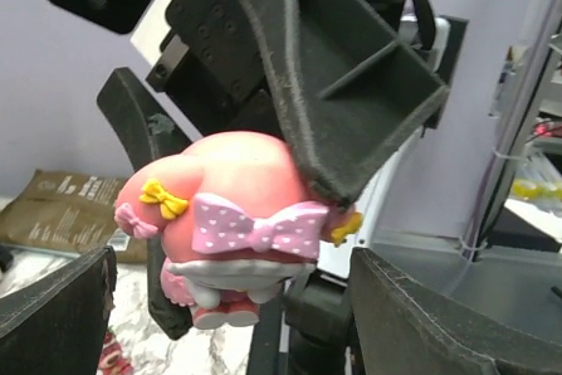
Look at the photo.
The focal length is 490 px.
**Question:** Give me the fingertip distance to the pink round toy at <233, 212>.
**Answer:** 4.8 cm

